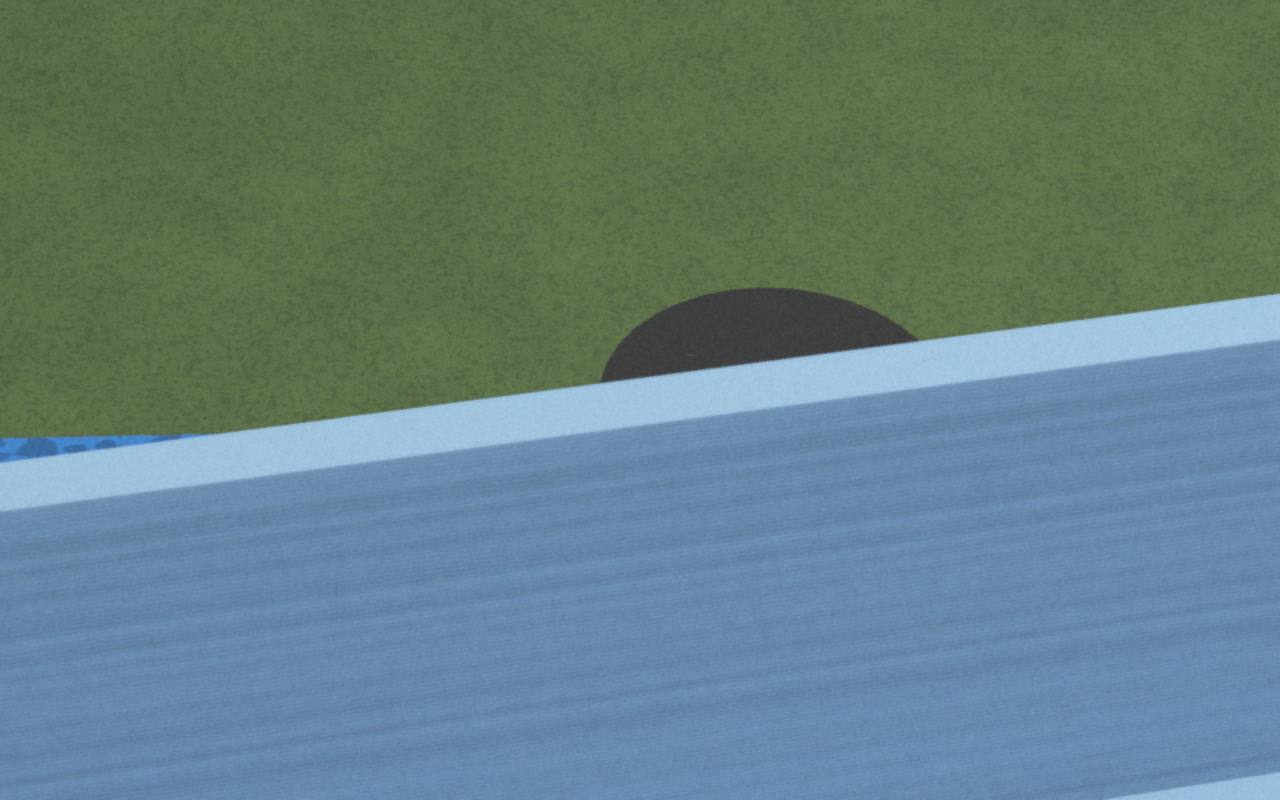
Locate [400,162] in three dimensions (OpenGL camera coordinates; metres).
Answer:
(-0.117, 0.116, -2.022)

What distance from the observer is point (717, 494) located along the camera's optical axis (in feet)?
1.522

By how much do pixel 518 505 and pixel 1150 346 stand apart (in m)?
0.074

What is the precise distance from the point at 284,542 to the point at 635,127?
5.257 ft

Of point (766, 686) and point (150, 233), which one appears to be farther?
point (150, 233)

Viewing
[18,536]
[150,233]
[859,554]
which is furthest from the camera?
[150,233]

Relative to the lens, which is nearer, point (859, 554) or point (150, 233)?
point (859, 554)

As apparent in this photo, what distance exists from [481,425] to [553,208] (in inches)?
60.89

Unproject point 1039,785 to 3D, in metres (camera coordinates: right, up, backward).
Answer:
(0.049, -0.047, -0.508)

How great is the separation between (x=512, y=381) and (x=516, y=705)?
142.2 centimetres

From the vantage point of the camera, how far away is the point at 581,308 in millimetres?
1940

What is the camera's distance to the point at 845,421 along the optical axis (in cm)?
46.1

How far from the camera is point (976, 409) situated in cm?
46.5

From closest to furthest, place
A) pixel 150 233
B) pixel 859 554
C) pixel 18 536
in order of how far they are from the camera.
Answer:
pixel 18 536 → pixel 859 554 → pixel 150 233

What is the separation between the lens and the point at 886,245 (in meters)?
1.982

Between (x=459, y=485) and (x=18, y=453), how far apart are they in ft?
0.410

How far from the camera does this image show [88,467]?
0.447 metres

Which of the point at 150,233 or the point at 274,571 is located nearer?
the point at 274,571

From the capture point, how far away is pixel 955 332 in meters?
1.934

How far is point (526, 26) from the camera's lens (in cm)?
211.1

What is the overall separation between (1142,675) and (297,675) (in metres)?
0.105

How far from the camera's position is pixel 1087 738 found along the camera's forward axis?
19.87 inches

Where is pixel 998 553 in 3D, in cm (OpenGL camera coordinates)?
(4.2, -1.8, -48.0)
